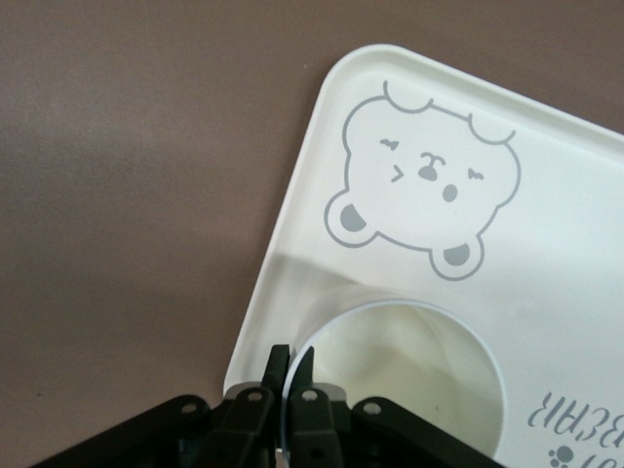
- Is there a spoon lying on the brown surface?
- No, there isn't
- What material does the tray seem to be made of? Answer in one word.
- Plastic
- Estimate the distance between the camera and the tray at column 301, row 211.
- 20.3 cm
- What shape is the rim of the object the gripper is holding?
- Round
